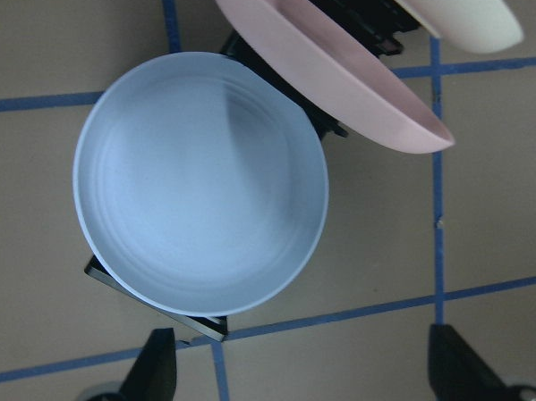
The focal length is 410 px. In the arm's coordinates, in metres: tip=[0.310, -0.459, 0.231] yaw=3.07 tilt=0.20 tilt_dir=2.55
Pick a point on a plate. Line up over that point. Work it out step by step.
Plate: at (201, 173)
Spot straight below the gripper: (239, 206)
Error right in the picture ≈ -0.031 m
Error up in the picture ≈ 0.030 m
Picture right, in the arm's axes = (cos(yaw), sin(yaw)) = (cos(3.07), sin(3.07)) = (-0.997, 0.072)
Picture up, in the arm's axes = (-sin(yaw), cos(yaw)) = (-0.072, -0.997)
Move = error right × picture right + error up × picture up = -0.031 × (-0.997, 0.072) + 0.030 × (-0.072, -0.997) = (0.029, -0.032) m
Target = tip + move = (0.310, -0.459) + (0.029, -0.032) = (0.339, -0.491) m
Distance to move = √(0.029² + (-0.032)²) = 0.043 m
Lined up before moving (within 0.02 m)? 0.043 ≥ 0.02, so no
